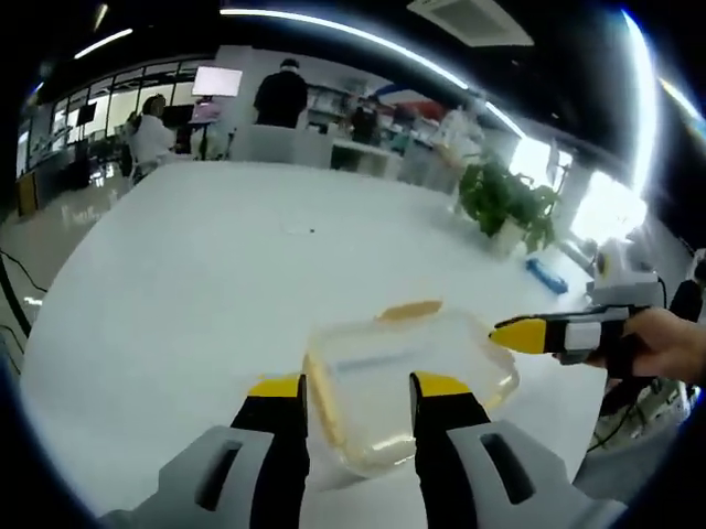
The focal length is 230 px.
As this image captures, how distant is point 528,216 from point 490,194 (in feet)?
0.460

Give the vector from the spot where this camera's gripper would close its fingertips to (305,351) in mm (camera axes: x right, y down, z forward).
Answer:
(-52, 34, 95)

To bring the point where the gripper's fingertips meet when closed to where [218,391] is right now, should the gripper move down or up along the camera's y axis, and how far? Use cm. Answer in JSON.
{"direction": "down", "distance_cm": 5.7}

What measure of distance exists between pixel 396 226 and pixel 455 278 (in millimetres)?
210

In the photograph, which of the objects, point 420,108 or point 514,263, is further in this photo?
point 420,108

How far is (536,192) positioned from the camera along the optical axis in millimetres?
545

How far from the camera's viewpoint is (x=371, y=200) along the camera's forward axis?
0.715 m

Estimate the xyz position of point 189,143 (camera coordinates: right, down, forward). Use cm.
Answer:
(-252.5, -181.8, 242.3)

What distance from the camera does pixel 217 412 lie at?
0.452ft

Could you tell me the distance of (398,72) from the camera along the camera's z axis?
11.174ft

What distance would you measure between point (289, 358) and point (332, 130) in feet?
12.673

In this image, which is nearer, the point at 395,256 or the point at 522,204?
the point at 395,256

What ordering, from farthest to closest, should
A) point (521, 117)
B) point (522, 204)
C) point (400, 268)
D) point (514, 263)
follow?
1. point (521, 117)
2. point (514, 263)
3. point (522, 204)
4. point (400, 268)

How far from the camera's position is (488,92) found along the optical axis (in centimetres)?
316.9

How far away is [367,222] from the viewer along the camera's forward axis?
1.798 feet

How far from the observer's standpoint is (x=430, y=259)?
0.469m

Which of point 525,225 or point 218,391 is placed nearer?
point 218,391

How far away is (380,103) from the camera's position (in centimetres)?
392.4

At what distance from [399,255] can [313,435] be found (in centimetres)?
35.4

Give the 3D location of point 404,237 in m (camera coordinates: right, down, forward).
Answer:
(0.101, -0.066, 0.526)

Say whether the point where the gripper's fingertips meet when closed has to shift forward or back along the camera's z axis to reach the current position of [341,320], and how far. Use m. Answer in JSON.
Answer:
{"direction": "forward", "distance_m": 0.145}

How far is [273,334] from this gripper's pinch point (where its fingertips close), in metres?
0.134

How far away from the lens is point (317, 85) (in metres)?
3.291

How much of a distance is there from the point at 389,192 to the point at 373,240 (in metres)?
0.497

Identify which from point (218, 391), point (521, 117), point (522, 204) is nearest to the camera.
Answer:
point (218, 391)

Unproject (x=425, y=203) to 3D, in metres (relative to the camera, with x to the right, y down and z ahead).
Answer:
(0.263, -0.255, 0.896)

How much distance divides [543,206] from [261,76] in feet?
13.275
